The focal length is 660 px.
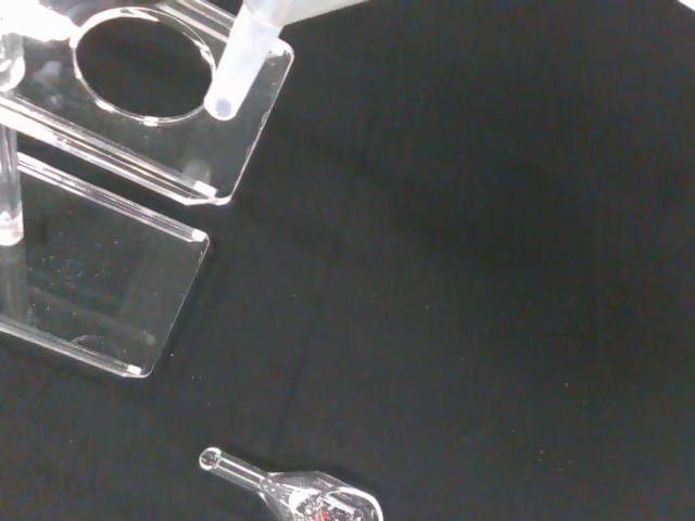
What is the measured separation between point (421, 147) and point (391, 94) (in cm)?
4.9

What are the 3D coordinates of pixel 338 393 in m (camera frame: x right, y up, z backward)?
(-0.007, -0.080, -0.402)

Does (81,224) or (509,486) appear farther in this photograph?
(509,486)

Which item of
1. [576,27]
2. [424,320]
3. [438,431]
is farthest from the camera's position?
[576,27]

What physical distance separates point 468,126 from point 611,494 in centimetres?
29.2

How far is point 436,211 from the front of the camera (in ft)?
1.605

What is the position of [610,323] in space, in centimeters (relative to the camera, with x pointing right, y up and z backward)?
(19.8, -4.8, -50.9)

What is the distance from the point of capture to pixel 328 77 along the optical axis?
0.503 m

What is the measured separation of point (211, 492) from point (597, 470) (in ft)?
0.852

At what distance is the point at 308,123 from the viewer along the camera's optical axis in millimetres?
478

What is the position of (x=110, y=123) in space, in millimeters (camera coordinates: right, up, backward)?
(-75, 43, -209)

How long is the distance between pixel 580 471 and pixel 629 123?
33.7 centimetres

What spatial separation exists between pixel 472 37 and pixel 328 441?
0.381 meters

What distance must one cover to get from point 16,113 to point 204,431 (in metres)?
0.213

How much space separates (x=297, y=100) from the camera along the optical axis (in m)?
0.482

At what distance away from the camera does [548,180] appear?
548mm

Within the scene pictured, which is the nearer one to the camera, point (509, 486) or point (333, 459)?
point (333, 459)

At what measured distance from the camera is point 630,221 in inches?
22.22

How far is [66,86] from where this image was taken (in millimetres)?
208

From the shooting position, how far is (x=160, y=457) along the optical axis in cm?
35.0

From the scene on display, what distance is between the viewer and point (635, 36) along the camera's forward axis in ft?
2.237

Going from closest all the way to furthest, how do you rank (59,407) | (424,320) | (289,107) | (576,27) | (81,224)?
(59,407)
(81,224)
(424,320)
(289,107)
(576,27)

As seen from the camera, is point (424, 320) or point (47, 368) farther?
point (424, 320)
